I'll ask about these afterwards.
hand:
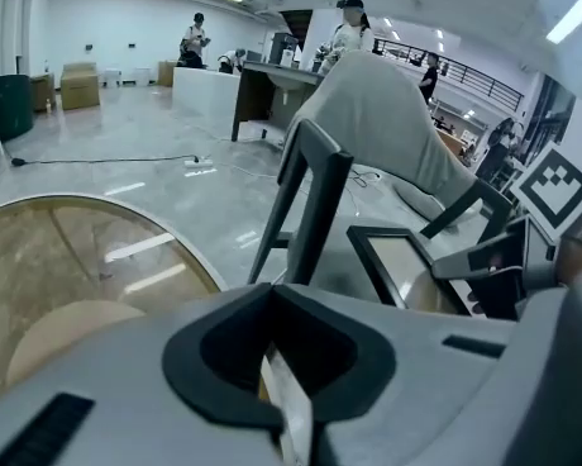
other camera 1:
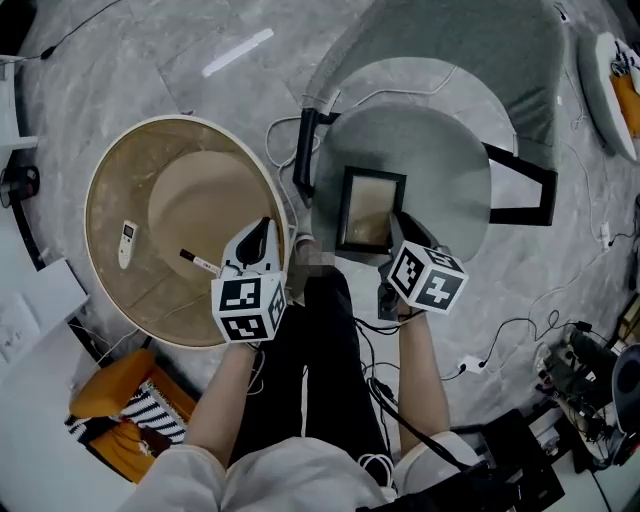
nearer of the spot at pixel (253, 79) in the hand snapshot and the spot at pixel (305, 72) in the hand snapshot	the spot at pixel (305, 72) in the hand snapshot
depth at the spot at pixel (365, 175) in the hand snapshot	6.2 ft
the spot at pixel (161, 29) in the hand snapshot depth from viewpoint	8.0 ft
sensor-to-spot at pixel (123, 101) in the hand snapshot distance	6.1 ft
